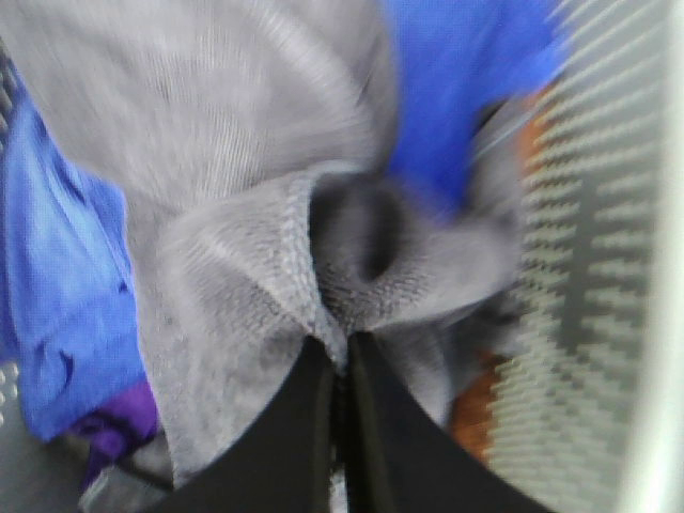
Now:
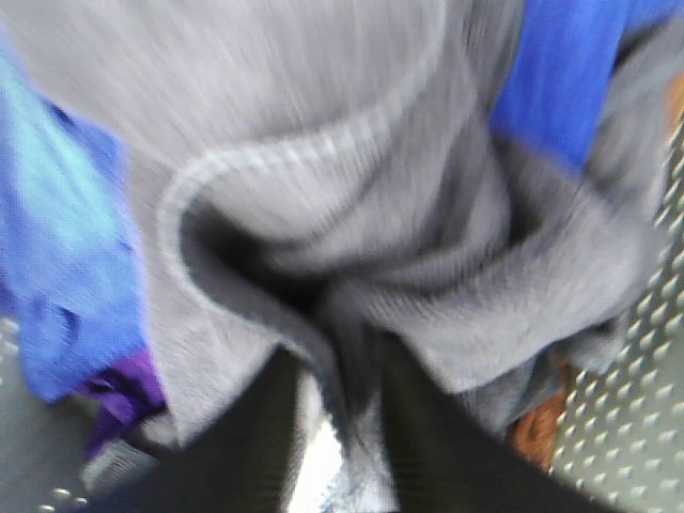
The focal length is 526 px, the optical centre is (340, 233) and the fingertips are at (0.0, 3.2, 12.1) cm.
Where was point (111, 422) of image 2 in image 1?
[102, 457]
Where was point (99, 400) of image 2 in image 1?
[89, 439]
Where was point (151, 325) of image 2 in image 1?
[144, 349]
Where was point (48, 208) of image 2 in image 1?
[55, 265]
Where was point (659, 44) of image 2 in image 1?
[511, 108]
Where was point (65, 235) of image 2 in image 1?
[68, 287]
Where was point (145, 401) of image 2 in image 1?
[133, 435]
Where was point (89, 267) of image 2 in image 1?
[86, 314]
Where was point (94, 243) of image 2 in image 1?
[92, 292]
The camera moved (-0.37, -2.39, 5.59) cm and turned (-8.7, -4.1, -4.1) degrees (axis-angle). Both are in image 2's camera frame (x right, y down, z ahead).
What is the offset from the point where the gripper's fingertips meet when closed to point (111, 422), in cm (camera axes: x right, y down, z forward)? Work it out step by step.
Match in image 1: (102, 457)
Lens distortion: small
Without the rotation = (102, 457) rotated by (8.7, 4.1, 4.1) degrees = (145, 348)
Parallax in y = 348 - 422 = -74 px
Pixels from centre = 348 - 233 = 115 px
Depth = (focal length × move down - pixels from centre × move ahead) / parallax = (526 × (-2.39) - 115 × 5.59) / (-74) = (-1257.14 - 642.85) / (-74) = -1899.99 / (-74) = 25.7 cm
Right of the camera ≈ -11.0 cm
Down from the camera ≈ 9.1 cm
From the fingertips = (right, down, depth) - fingertips = (-11.0, 9.1, 25.7) - (0.0, 3.2, 12.1) = (-11.0, 5.9, 13.6) cm
Between the fingers? no
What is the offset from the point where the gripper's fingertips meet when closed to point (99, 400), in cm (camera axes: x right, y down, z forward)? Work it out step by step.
Match in image 1: (89, 439)
Lens distortion: small
Without the rotation = (89, 439) rotated by (8.7, 4.1, 4.1) degrees = (133, 331)
Parallax in y = 331 - 400 = -69 px
Pixels from centre = 331 - 233 = 98 px
Depth = (focal length × move down - pixels from centre × move ahead) / parallax = (526 × (-2.39) - 98 × 5.59) / (-69) = (-1257.14 - 547.82) / (-69) = -1804.96 / (-69) = 26.2 cm
Right of the camera ≈ -11.8 cm
Down from the camera ≈ 8.2 cm
From the fingertips = (right, down, depth) - fingertips = (-11.8, 8.2, 26.2) - (0.0, 3.2, 12.1) = (-11.8, 5.0, 14.1) cm
Between the fingers? no
